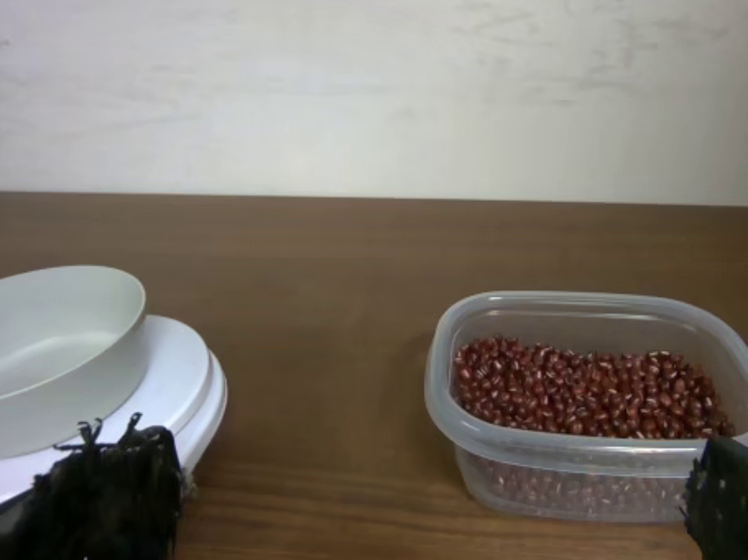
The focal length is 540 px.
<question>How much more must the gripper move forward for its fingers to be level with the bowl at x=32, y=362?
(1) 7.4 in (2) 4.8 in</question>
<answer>1</answer>
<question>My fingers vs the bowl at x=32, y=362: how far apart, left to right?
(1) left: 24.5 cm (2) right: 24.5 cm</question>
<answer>1</answer>
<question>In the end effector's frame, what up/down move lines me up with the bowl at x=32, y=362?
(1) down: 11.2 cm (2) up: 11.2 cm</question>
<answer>1</answer>
